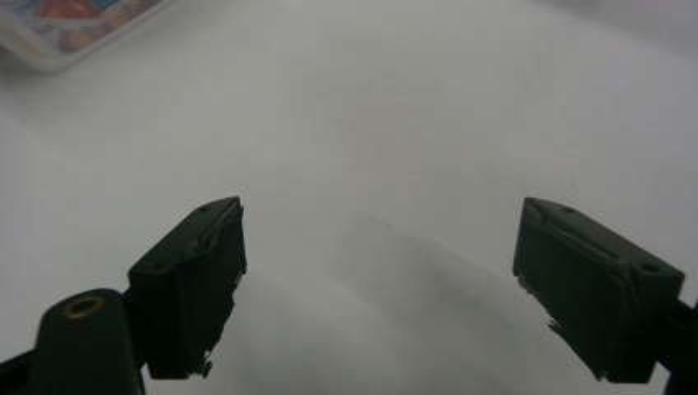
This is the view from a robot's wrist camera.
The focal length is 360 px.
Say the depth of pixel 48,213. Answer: 6.0in
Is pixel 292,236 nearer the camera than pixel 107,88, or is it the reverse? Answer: Pixel 292,236
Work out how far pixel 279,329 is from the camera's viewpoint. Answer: 5.3in
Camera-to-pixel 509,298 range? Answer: 5.2in
